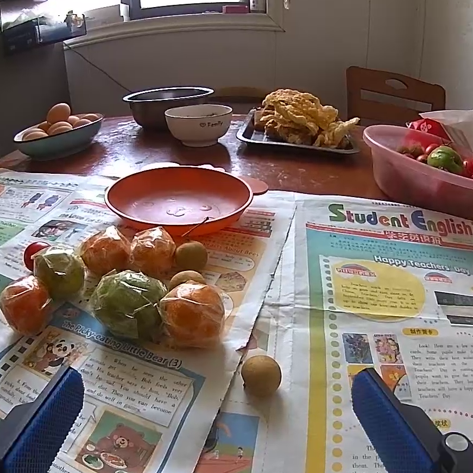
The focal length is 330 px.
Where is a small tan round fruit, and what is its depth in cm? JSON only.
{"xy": [262, 373], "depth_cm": 17.9}
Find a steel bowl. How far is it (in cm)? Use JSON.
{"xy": [150, 106], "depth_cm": 56.5}
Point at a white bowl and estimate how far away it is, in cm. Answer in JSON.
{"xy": [198, 125], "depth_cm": 48.3}
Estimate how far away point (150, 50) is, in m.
1.102
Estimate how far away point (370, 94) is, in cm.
100.4
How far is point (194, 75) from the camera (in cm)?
117.5
